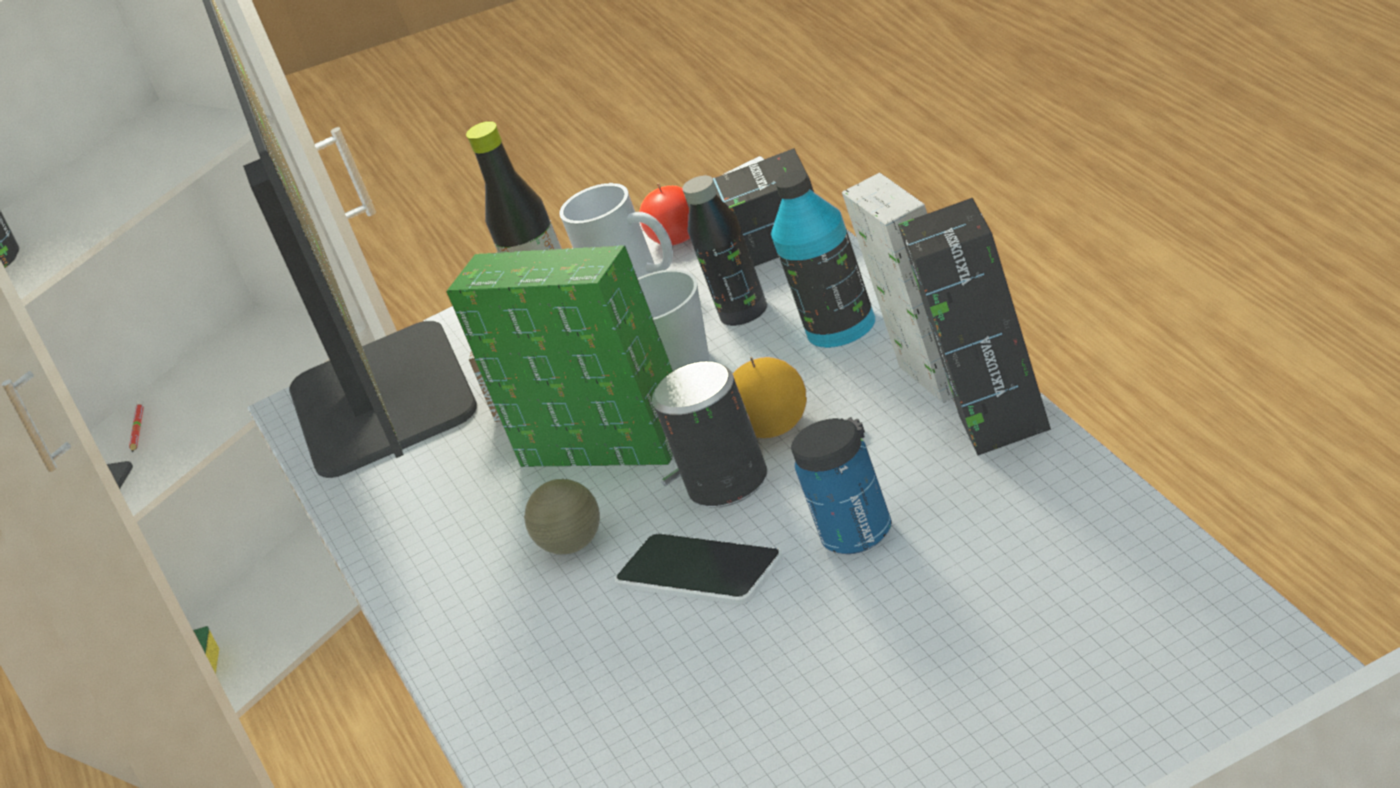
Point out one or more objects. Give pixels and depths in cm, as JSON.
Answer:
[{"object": "jar", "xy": [840, 486], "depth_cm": 228.9}, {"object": "bottle", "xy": [820, 265], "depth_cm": 256.6}]

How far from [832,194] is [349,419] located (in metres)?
1.570

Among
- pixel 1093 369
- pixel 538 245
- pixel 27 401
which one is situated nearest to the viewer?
pixel 538 245

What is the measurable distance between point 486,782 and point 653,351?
0.467 m

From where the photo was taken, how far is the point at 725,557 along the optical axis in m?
2.372

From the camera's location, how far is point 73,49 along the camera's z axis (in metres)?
3.488

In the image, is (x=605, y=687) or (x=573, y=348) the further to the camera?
(x=573, y=348)

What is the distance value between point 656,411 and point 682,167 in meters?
2.045

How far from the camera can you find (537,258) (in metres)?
2.505

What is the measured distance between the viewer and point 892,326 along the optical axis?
8.225ft

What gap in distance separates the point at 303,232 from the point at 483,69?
2.623 metres

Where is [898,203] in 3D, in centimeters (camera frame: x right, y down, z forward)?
(17.1, -16.4, 240.3)

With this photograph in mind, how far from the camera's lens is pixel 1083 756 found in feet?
6.681

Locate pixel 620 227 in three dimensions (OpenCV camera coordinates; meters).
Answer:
(-0.079, -0.165, 2.763)

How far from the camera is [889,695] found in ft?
7.100

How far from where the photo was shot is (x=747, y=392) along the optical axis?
97.64 inches

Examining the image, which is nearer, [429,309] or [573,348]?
[573,348]

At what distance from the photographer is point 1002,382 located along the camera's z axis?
2.361 meters
